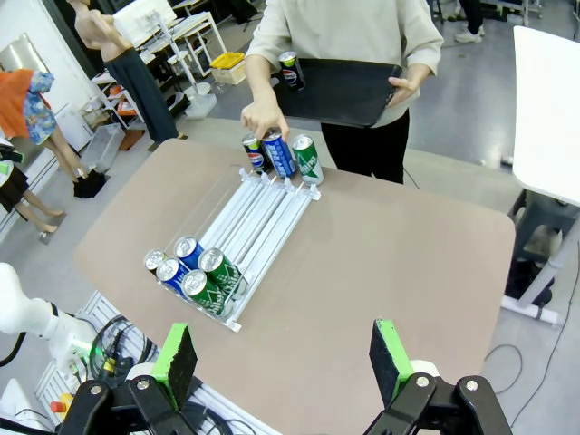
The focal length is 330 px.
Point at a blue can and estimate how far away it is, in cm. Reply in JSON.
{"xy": [188, 248], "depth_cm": 61.8}
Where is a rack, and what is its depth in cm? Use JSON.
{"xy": [255, 217], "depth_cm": 80.3}
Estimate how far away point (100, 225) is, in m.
0.996
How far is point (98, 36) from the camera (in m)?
1.813
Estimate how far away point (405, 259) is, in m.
0.635
